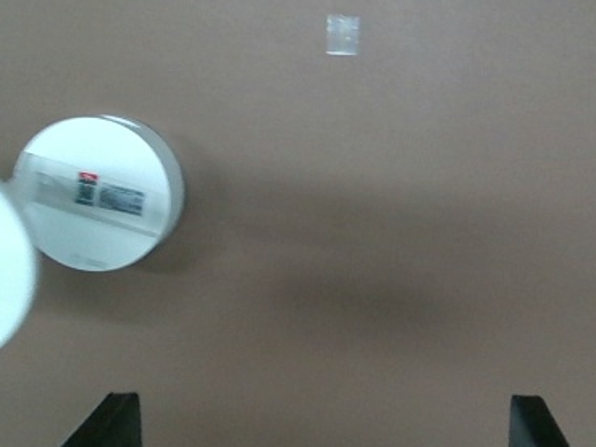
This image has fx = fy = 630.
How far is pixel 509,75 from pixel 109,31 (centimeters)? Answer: 31.4 cm
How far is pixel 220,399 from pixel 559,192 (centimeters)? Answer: 33.1 cm
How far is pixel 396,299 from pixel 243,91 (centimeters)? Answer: 20.9 cm
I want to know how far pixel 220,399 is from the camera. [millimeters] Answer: 553 mm
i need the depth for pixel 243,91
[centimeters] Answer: 49.3 cm
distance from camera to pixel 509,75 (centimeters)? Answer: 46.8 cm
